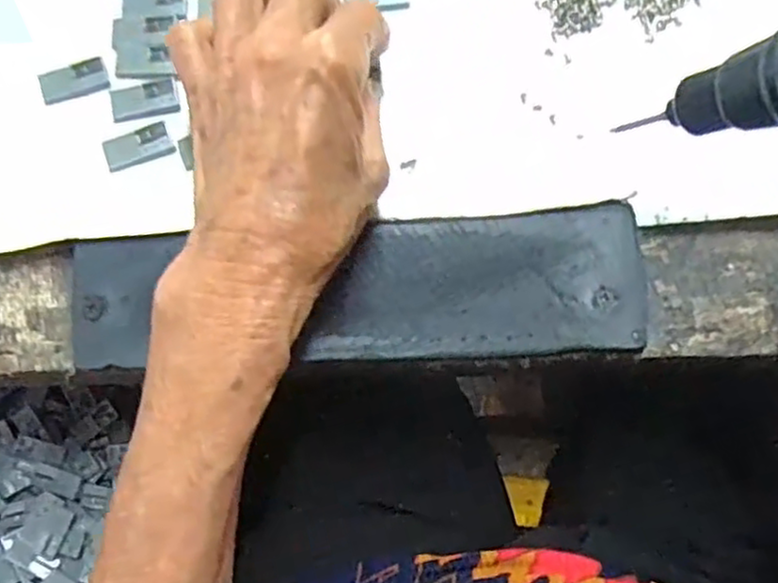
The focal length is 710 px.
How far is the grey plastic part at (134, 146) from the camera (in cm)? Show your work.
Edges: (105, 157), (169, 136)
Real span ≈ 2.7 cm
Span in the image = √((169 − 105)² + (157 − 136)²) = 67 px
Distance = focal length × real span / span in the image = 710 × 2.7 / 67 = 28.6 cm
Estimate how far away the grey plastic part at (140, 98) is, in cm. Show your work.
Edges: (111, 106), (177, 93)
Real span ≈ 2.8 cm
Span in the image = √((177 − 111)² + (106 − 93)²) = 67 px
Distance = focal length × real span / span in the image = 710 × 2.8 / 67 = 29.7 cm
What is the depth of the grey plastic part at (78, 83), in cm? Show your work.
Edges: (41, 92), (107, 71)
Real span ≈ 2.9 cm
Span in the image = √((107 − 41)² + (92 − 71)²) = 69 px
Distance = focal length × real span / span in the image = 710 × 2.9 / 69 = 29.8 cm
